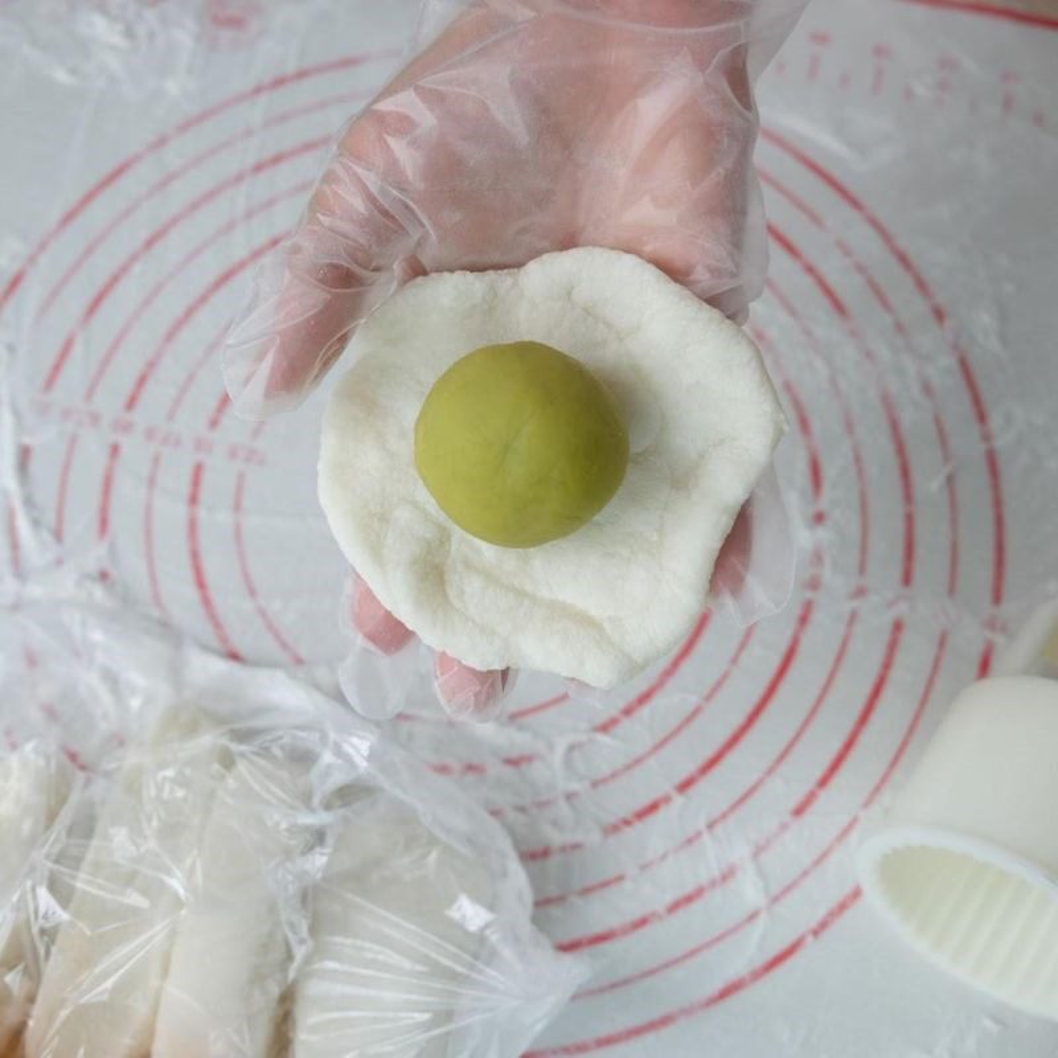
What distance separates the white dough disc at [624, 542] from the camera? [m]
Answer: about 0.401 m
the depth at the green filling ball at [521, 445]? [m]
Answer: about 0.368 m
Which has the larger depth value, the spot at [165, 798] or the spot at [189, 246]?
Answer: the spot at [189, 246]
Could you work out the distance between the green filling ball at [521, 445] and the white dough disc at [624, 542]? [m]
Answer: about 0.045 m
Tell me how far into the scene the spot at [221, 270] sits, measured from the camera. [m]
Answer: about 0.513 m
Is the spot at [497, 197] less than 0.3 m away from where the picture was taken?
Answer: no
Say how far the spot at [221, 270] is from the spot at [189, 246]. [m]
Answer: about 0.012 m
